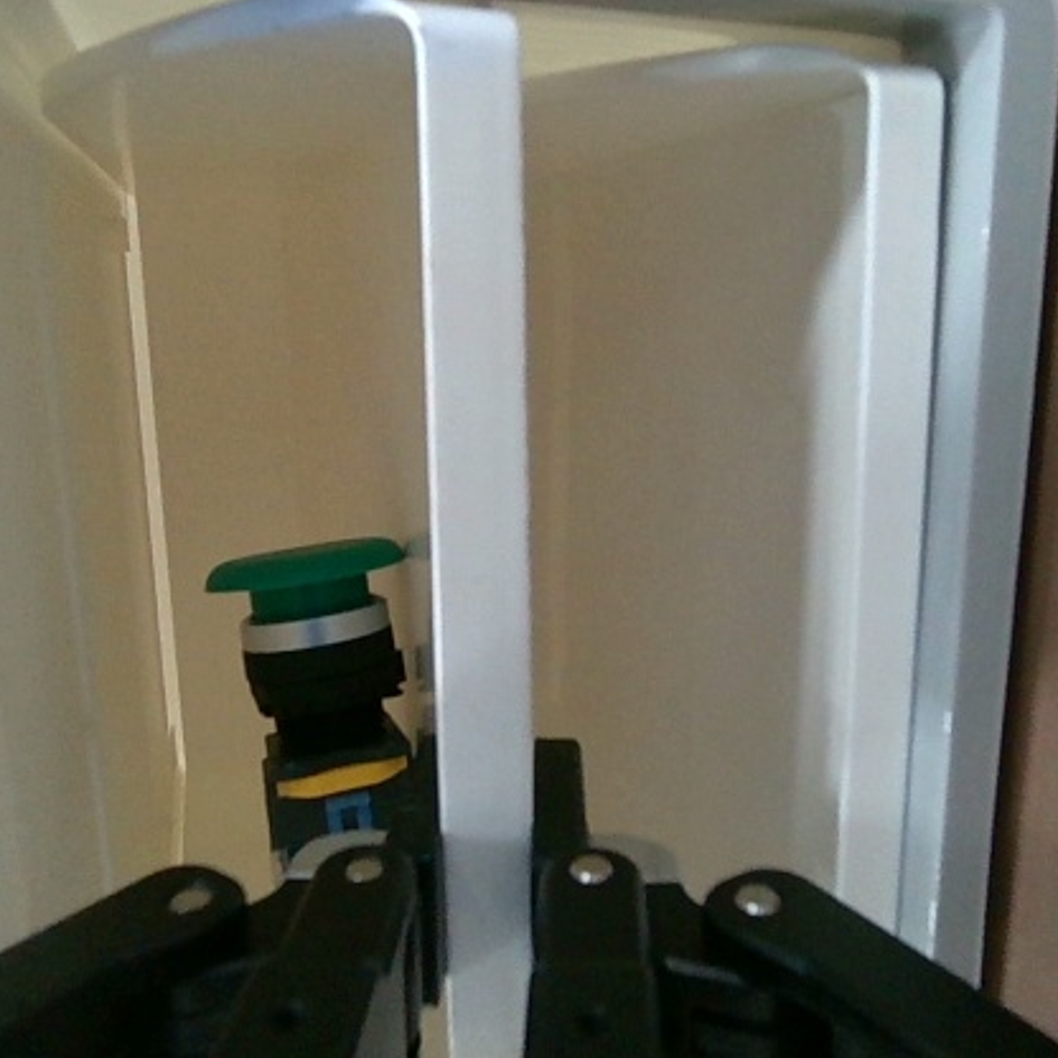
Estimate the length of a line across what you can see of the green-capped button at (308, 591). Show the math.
True span ≈ 1.3 cm
Endpoints: (301, 549), (313, 617)
Apparent span = √((313 - 301)² + (617 - 549)²) = 69 px
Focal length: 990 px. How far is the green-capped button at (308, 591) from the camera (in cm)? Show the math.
Distance from the camera = focal length × true span / apparent span = 990 × 1.3 / 69 = 18.7 cm
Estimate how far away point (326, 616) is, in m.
0.190
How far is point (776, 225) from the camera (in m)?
0.176
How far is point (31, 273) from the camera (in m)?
0.174
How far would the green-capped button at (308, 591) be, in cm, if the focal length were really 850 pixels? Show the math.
Distance from the camera = focal length × true span / apparent span = 850 × 1.3 / 69 = 16.0 cm
